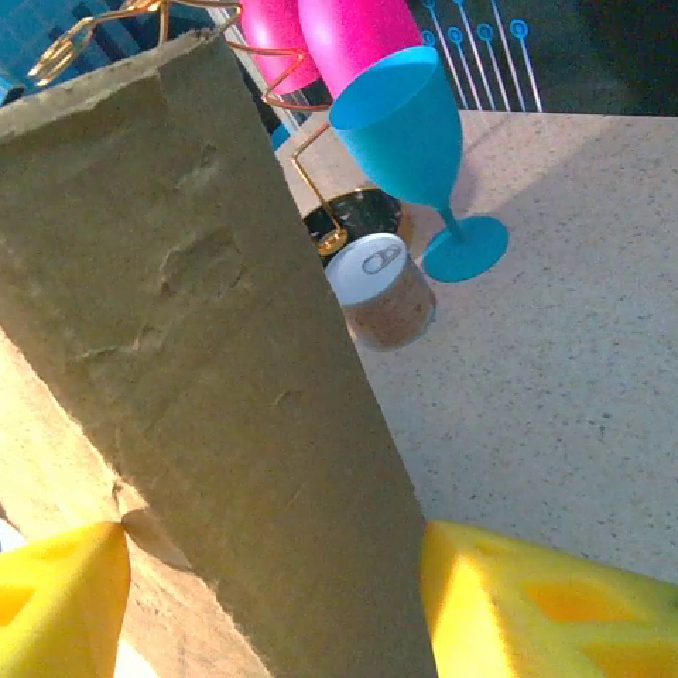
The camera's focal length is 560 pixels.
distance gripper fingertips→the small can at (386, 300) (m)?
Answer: It measures 0.346 m.
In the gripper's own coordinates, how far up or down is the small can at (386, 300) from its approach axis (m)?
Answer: The gripper should go 0.083 m down.
